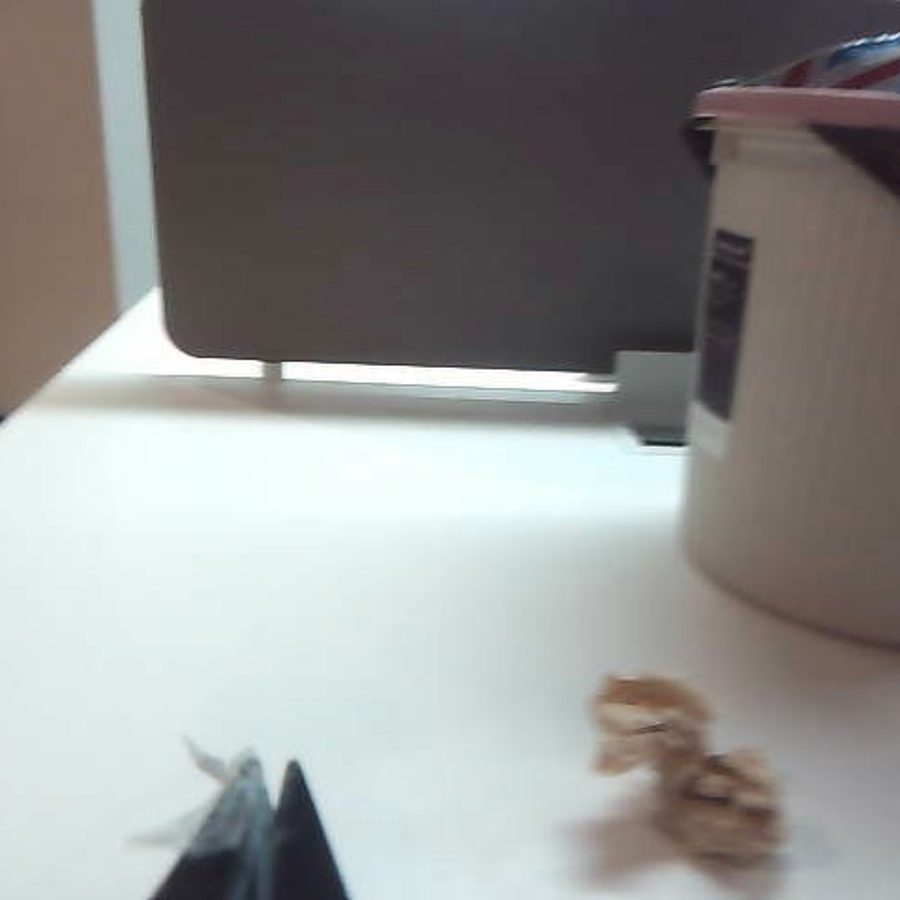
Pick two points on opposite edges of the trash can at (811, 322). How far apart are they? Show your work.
Actual size: about 30.5 cm
Endpoints: (811, 55), (811, 627)
Size in pixels = 627 - 55 = 572 px
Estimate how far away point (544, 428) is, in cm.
71.3
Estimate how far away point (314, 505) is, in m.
0.57
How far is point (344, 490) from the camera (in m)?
0.59
